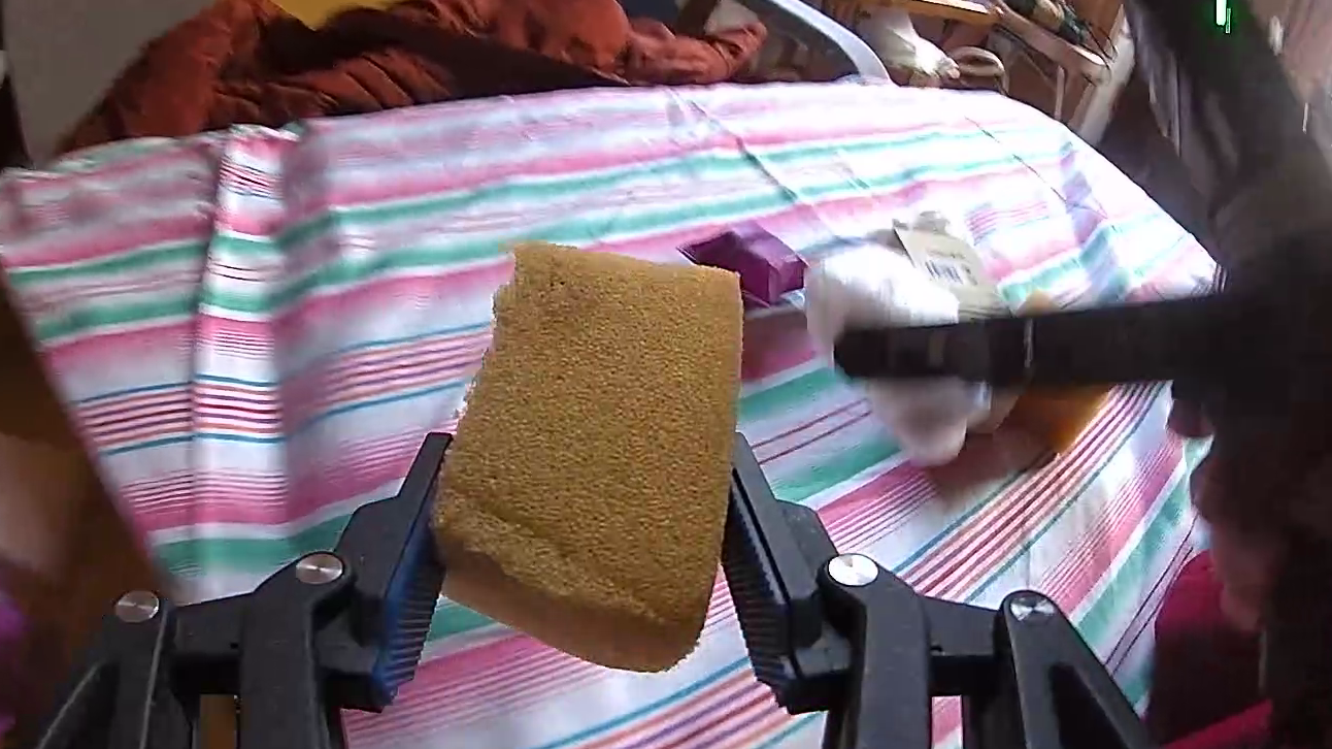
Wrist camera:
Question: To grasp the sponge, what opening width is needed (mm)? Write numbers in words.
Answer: Forty-four millimetres.

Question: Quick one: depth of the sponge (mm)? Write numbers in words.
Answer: Ninety-one millimetres.

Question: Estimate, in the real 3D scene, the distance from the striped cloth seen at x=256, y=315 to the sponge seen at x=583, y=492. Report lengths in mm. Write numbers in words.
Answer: Two hundred fifty-two millimetres.

